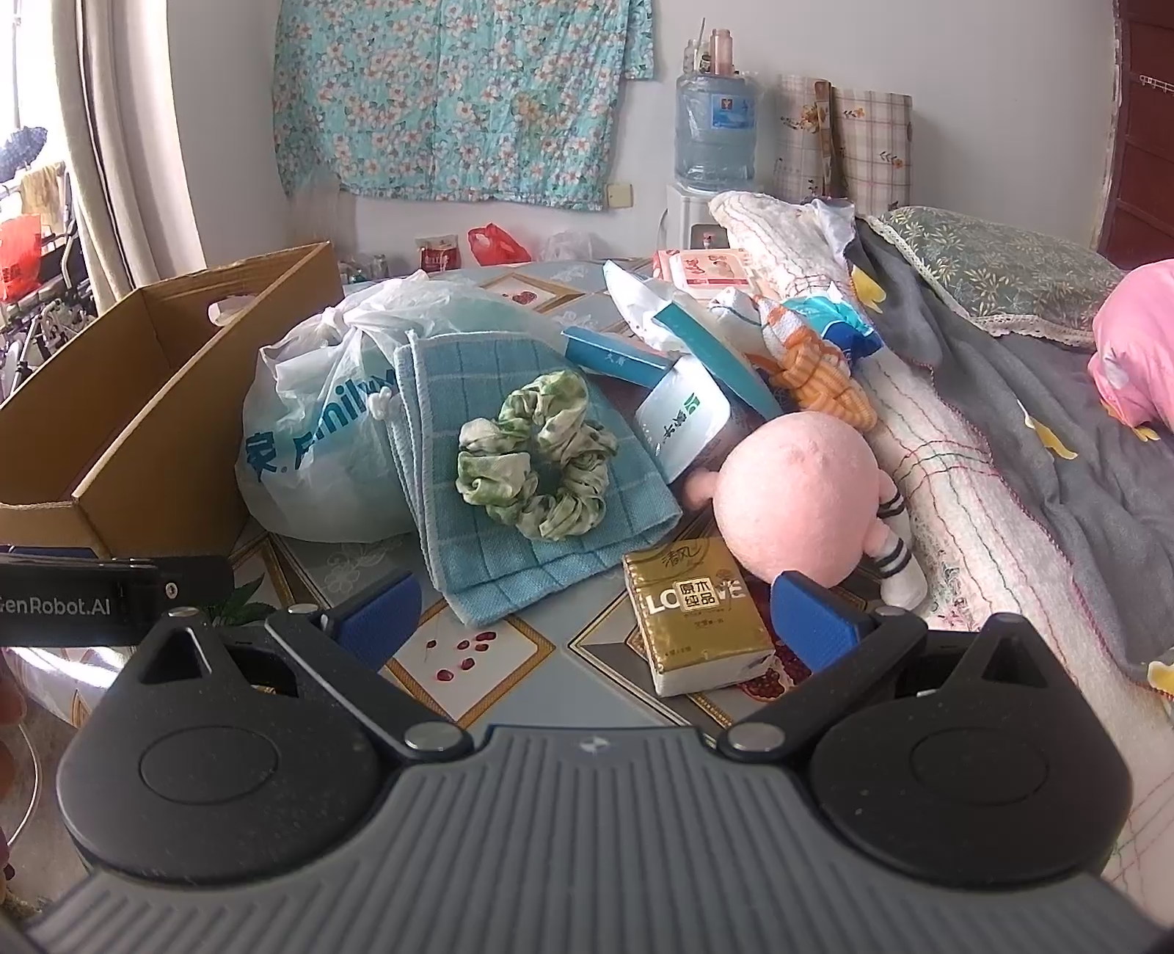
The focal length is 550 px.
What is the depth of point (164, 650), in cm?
6.4
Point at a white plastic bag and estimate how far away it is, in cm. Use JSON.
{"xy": [315, 465], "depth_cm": 27.1}
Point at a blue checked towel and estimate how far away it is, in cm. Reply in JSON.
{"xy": [519, 571], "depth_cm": 29.6}
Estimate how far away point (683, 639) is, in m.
0.239
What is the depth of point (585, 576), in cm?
29.5
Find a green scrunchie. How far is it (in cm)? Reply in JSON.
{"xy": [495, 475], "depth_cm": 27.7}
